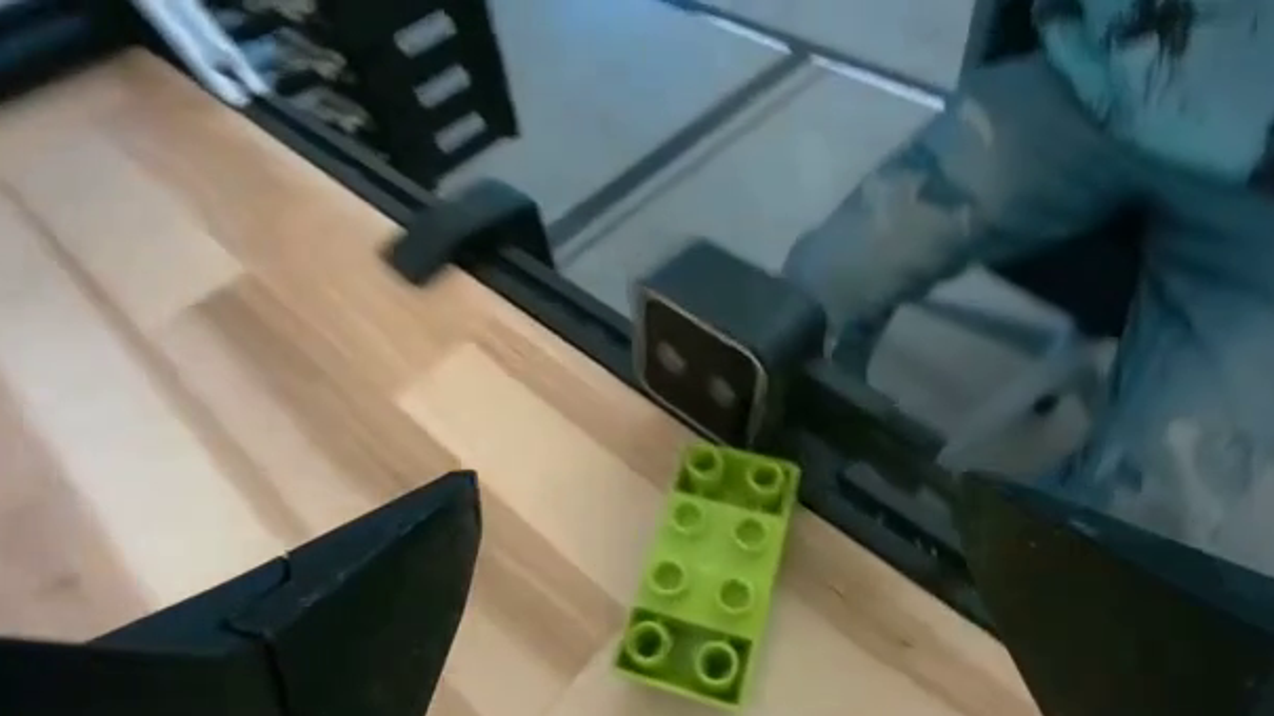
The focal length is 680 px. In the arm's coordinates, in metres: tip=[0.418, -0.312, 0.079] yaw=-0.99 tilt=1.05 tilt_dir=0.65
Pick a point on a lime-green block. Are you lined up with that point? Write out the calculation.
Lime-green block: at (708, 567)
Where the gripper would land if it went straight down: (742, 631)
Gap right in the picture ≈ -0.007 m
Gap up in the picture ≈ 0.015 m
Picture right, in the arm's axes = (cos(yaw), sin(yaw)) = (cos(-0.99), sin(-0.99)) = (0.549, -0.836)
Picture up, in the arm's axes = (-sin(yaw), cos(yaw)) = (0.836, 0.549)
Move = gap right · picture right + gap up · picture up = -0.007 · (0.549, -0.836) + 0.015 · (0.836, 0.549) = (0.009, 0.014) m
Goal = tip + move = (0.418, -0.312) + (0.009, 0.014) = (0.427, -0.298) m
Length of the move = √(0.009² + 0.014²) = 0.017 m
Lined up (within 0.02 m)? 0.017 < 0.02, so yes
